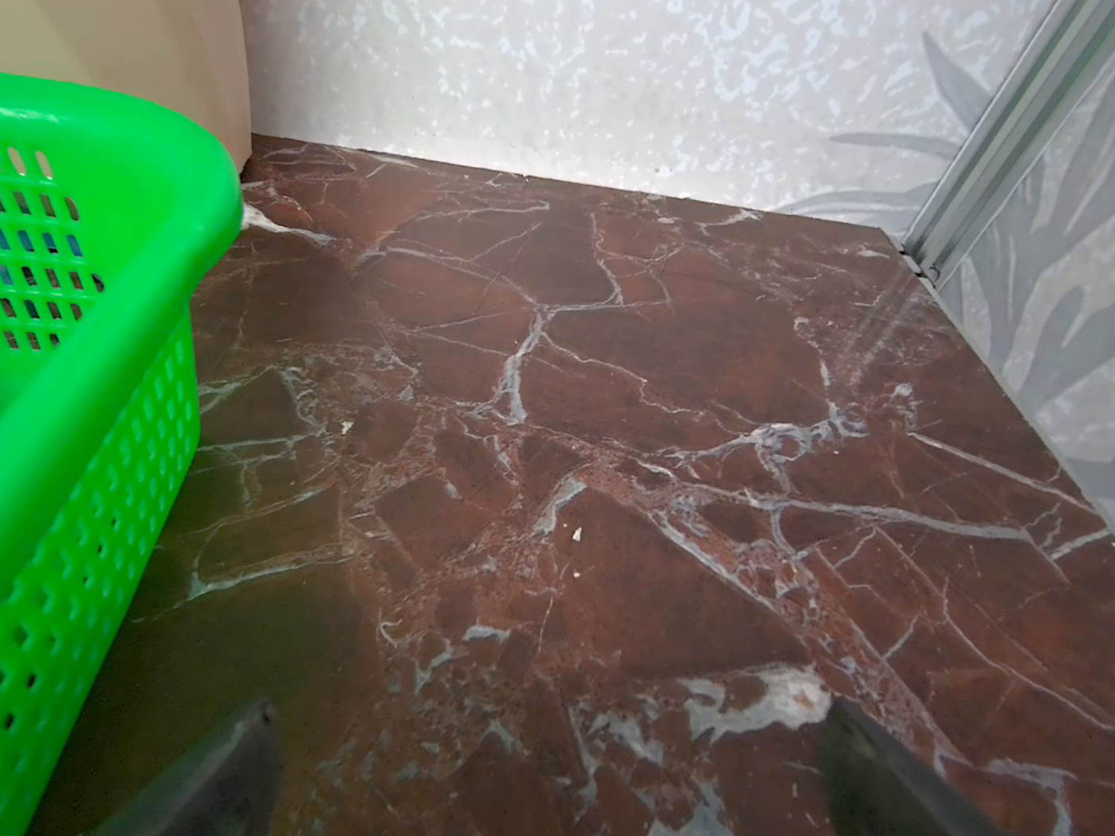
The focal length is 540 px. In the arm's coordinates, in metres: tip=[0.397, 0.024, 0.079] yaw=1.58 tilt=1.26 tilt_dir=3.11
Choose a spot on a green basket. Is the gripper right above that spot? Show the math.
Green basket: pixel (14, 217)
Spot straight below the gripper: (514, 813)
Error right in the picture ≈ -0.179 m
Error up in the picture ≈ 0.135 m
Picture right, in the arm's axes = (cos(yaw), sin(yaw)) = (cos(1.58), sin(1.58)) = (-0.009, 1.000)
Picture up, in the arm's axes = (-sin(yaw), cos(yaw)) = (-1.000, -0.009)
Move = error right × picture right + error up × picture up = -0.179 × (-0.009, 1.000) + 0.135 × (-1.000, -0.009) = (-0.133, -0.180) m
Goal = tip + move = (0.397, 0.024) + (-0.133, -0.180) = (0.264, -0.156) m
Length of the move = √((-0.133)² + (-0.180)²) = 0.224 m
Lined up (within 0.02 m)? 0.224 ≥ 0.02, so no
